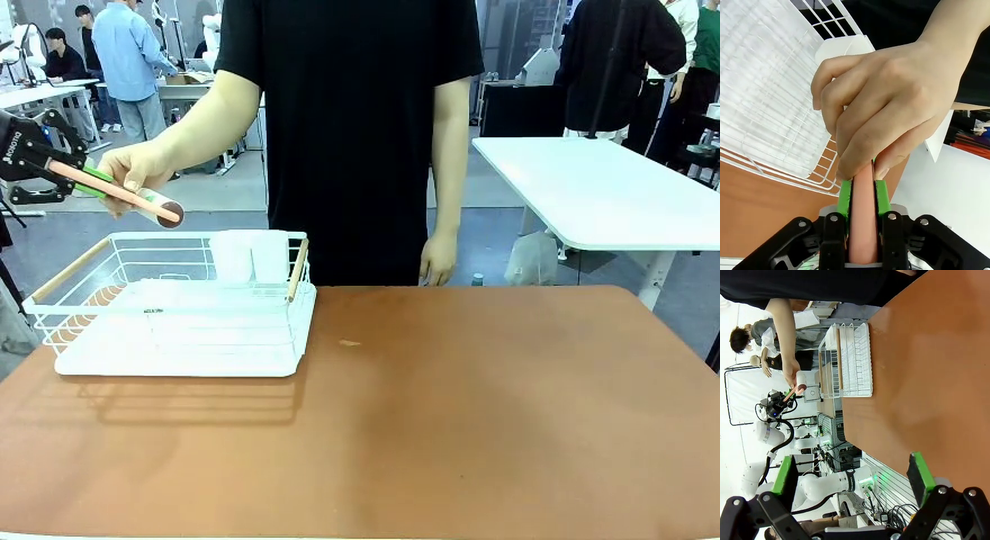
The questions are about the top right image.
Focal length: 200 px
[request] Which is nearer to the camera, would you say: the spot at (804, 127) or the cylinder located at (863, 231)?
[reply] The cylinder located at (863, 231)
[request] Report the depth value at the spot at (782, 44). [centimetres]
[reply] Approximately 38.0 centimetres
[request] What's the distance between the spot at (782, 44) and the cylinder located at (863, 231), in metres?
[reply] Approximately 0.402 metres
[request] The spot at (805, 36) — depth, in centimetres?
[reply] Approximately 42.0 centimetres
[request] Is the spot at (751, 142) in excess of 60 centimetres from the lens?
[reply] No
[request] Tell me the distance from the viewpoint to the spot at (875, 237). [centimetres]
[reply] Approximately 9.6 centimetres
